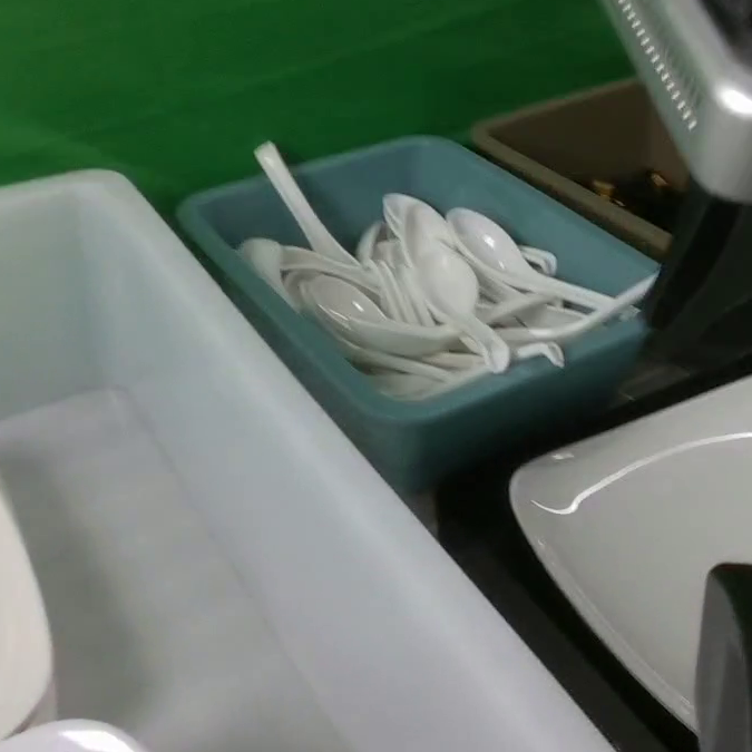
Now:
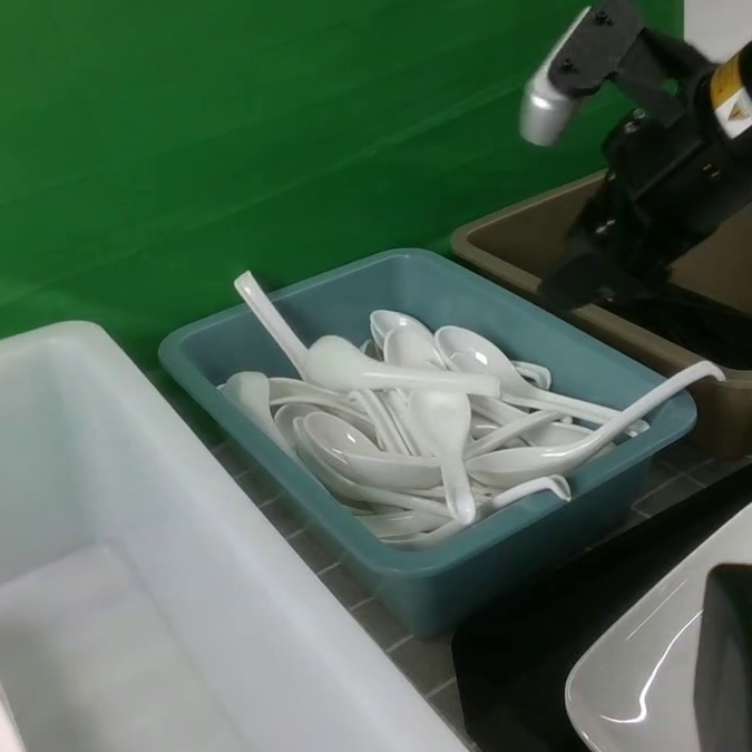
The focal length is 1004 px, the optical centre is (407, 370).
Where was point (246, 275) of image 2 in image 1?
[268, 146]
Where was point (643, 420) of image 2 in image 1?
[634, 307]
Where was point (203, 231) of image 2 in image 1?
[228, 96]
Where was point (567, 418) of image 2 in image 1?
[560, 302]
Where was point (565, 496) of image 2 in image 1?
[558, 362]
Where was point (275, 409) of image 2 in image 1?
[286, 274]
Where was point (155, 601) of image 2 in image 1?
[160, 442]
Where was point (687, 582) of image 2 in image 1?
[667, 462]
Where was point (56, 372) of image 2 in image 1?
[80, 217]
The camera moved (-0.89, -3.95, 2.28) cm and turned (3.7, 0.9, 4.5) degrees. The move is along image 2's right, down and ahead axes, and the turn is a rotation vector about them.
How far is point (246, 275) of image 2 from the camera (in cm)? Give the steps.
In image 1: (268, 146)
Lens distortion: small
Without the rotation = (268, 146) rotated by (-3.7, -0.9, -4.5) degrees = (239, 225)
Disparity in y = 225 - 275 = -50 px
Pixels from centre = 225 - 370 = -145 px
Depth = (focal length * move down - pixels from centre * move ahead) / disparity = (1004 * (-3.95) - (-145) * 2.28) / (-50) = (-3965.8 - (-330.6)) / (-50) = -3635.2 / (-50) = 72.7 cm
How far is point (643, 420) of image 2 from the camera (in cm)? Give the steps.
In image 1: (634, 307)
Lens distortion: small
Without the rotation = (634, 307) rotated by (-3.7, -0.9, -4.5) degrees = (614, 355)
Disparity in y = 355 - 420 = -65 px
Pixels from centre = 355 - 370 = -15 px
Depth = (focal length * move down - pixels from centre * move ahead) / disparity = (1004 * (-3.95) - (-15) * 2.28) / (-65) = (-3965.8 - (-34.2)) / (-65) = -3931.6 / (-65) = 60.5 cm
